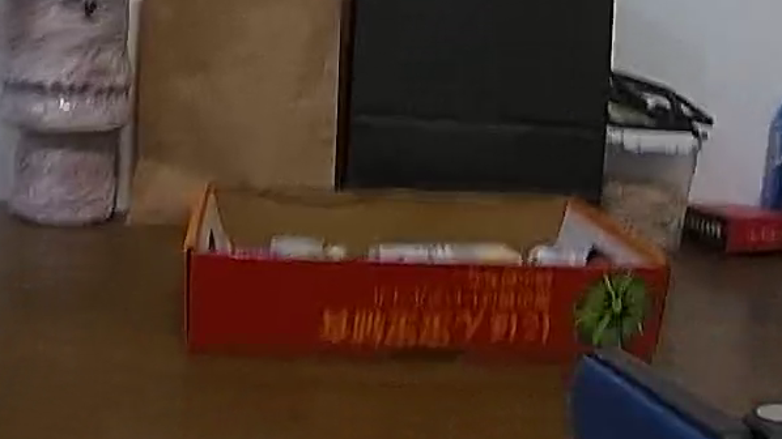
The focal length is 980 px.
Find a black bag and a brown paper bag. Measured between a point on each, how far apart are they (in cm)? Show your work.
Black bag: at (475, 80), depth ≈ 92.2 cm
Brown paper bag: at (236, 45), depth ≈ 98.0 cm
Offset across the image ≈ 23.3 cm
Depth offset = 98.0 − 92.2 = 5.8 cm
Distance = √(offset across the image² + depth offset²) = √(23.3² + 5.8²) = 24.0 cm
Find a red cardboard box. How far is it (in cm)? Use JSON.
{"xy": [250, 298], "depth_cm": 62.0}
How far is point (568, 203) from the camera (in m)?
0.844
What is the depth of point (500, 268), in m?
0.619
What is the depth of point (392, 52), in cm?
92.7
